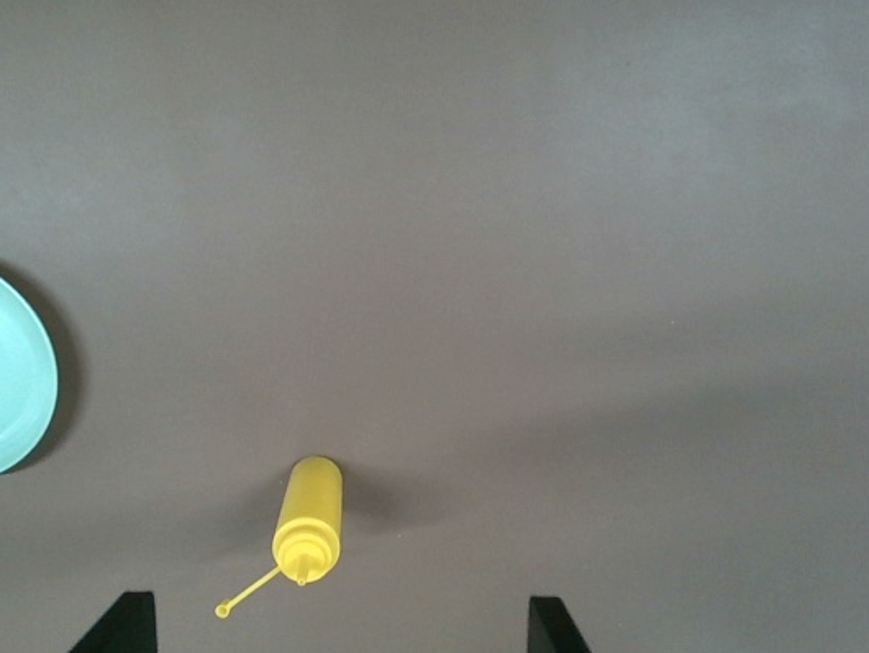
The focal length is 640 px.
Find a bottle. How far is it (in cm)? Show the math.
Pixel: (307, 519)
Endpoints: (272, 537), (331, 569)
Span in the image = sqrt((331 - 272)^2 + (569 - 537)^2) = 67 px
True span: about 4.8 cm
Distance from the camera = focal length * true span / span in the image = 640 * 4.8 / 67 = 45.9 cm
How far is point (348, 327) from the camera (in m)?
0.551
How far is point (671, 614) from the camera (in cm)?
62.9
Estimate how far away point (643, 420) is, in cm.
58.2
